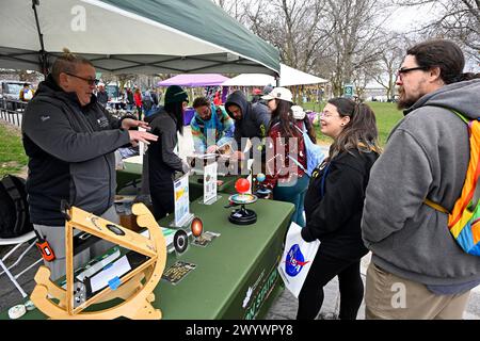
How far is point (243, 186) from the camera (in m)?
2.111
